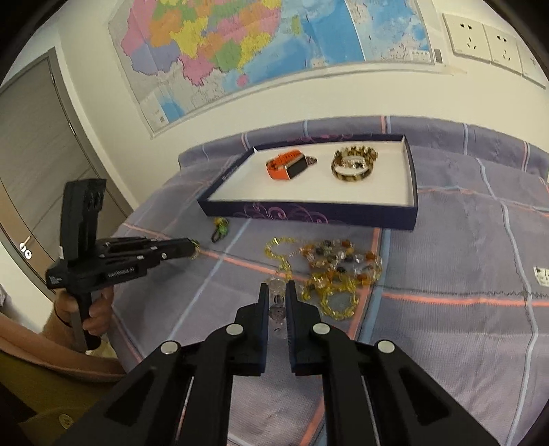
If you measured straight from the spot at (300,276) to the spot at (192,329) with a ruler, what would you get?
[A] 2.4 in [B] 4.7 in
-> B
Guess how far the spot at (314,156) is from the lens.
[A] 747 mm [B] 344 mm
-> B
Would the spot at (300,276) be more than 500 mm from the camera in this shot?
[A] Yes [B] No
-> B
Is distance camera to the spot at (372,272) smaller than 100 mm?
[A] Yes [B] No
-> B
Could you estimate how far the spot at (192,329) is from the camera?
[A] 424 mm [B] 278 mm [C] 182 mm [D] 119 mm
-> C
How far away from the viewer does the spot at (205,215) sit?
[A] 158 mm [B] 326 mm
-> B
